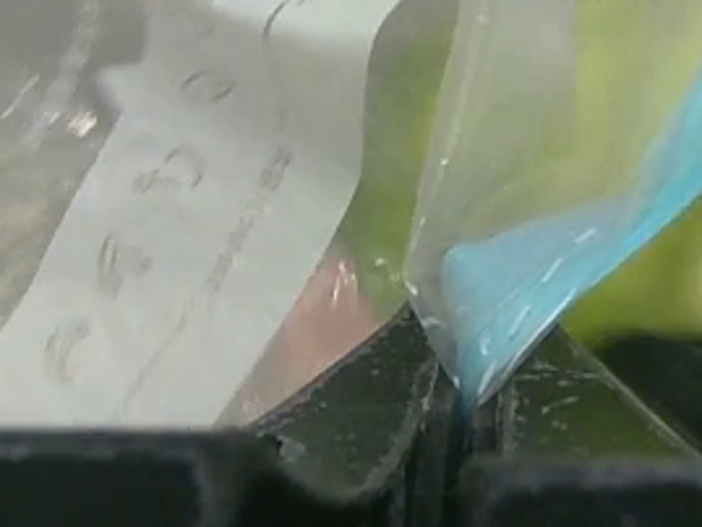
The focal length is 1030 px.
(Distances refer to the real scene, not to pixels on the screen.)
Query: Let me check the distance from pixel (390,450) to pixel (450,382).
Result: Just about 0.7 inches.
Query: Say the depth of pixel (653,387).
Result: Pixel (653,387) sits about 6.5 inches away.
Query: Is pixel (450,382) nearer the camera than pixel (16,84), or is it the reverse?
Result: Pixel (450,382) is the nearer one.
